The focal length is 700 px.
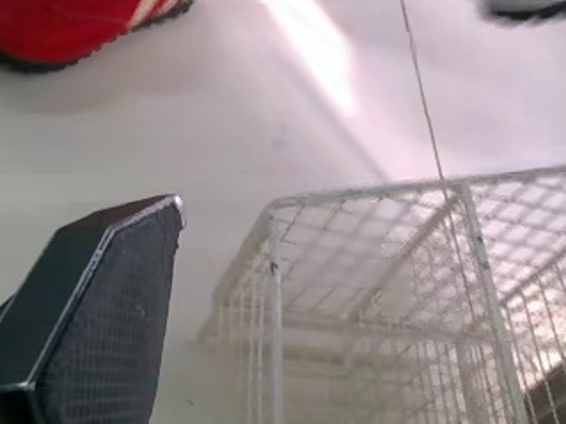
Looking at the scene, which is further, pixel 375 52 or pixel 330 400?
pixel 375 52

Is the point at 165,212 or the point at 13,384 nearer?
the point at 13,384

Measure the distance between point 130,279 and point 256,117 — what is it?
1.153 feet

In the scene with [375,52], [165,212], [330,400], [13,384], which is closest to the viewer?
[13,384]

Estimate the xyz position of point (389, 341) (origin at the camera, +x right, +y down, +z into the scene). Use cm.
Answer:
(5.6, 6.8, 36.4)

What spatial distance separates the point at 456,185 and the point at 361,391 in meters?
0.148

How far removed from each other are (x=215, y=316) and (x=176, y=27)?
205 millimetres

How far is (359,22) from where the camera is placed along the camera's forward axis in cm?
53.3

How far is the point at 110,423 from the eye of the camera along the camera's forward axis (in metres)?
0.075

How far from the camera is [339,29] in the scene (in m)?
0.516

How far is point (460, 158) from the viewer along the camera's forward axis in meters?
0.487

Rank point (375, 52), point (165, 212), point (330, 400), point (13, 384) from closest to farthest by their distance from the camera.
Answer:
point (13, 384), point (165, 212), point (330, 400), point (375, 52)

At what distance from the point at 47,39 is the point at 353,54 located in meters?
0.226

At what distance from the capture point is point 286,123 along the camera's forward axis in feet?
1.430

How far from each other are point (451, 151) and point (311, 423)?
0.241 m

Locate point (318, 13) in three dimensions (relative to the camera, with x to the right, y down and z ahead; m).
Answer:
(0.027, -0.150, 0.518)

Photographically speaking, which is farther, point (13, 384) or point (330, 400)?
point (330, 400)

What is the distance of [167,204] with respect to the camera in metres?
0.100

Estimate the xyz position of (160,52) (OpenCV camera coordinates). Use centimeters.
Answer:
(-7.4, -9.7, 42.7)

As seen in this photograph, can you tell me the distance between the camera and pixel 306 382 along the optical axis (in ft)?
1.094

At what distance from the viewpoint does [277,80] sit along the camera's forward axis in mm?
456

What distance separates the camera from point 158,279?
0.095 metres

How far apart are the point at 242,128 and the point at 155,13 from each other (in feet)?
0.274
